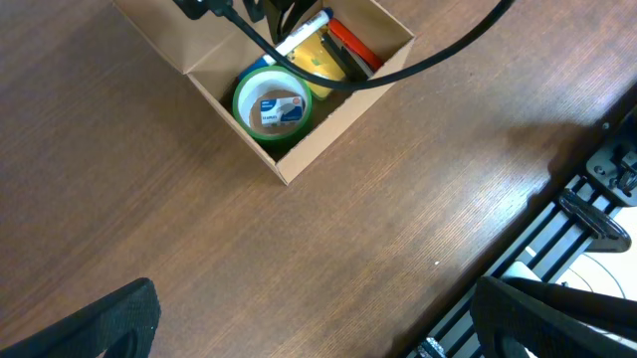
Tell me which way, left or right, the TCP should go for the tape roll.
Left

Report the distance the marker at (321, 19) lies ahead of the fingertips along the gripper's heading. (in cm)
36.0 centimeters

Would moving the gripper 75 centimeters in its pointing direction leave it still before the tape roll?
Nope

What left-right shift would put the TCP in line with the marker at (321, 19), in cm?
0.3 centimeters to the right

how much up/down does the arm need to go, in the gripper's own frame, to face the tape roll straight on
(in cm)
1.1 centimeters up

